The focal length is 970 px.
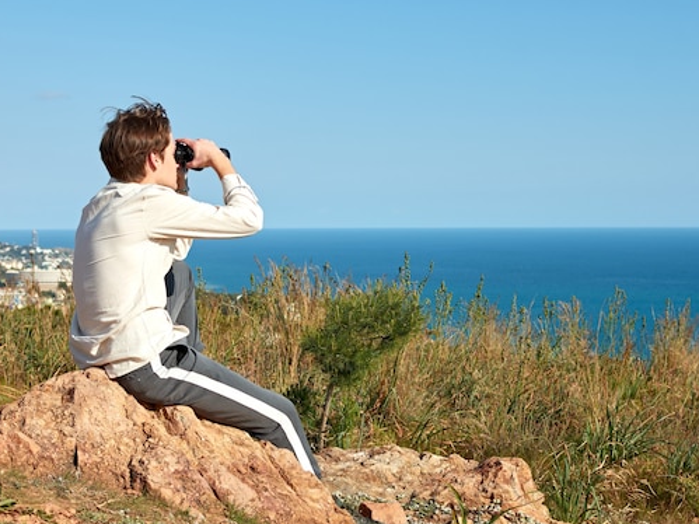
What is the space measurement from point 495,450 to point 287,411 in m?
2.33

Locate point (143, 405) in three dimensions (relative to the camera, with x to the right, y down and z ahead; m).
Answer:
(-1.01, 0.71, 4.76)

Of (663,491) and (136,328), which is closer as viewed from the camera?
(136,328)

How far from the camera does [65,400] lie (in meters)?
4.55

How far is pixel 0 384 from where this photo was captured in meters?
6.95

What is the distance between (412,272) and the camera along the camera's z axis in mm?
9114

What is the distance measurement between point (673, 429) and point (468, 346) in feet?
6.07

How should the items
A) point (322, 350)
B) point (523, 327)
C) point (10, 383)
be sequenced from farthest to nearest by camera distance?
point (523, 327) → point (10, 383) → point (322, 350)

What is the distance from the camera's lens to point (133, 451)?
4408mm

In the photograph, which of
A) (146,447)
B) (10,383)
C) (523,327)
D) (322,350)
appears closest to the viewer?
(146,447)

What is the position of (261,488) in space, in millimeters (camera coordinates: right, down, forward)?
(-406, 1040, 4459)

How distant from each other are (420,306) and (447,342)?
2180 mm

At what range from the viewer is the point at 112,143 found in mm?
4574

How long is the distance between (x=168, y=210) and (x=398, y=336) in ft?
6.77

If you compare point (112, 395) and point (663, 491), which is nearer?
point (112, 395)

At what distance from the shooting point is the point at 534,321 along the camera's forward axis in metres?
8.97

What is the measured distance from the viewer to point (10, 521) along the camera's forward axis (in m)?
3.70

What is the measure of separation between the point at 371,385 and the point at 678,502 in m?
2.27

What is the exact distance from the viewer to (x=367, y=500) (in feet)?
16.5

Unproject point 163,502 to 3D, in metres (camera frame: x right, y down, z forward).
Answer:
(-0.80, 1.03, 4.17)

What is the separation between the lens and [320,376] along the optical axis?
736 centimetres

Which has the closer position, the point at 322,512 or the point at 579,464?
the point at 322,512

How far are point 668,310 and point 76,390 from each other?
679 cm
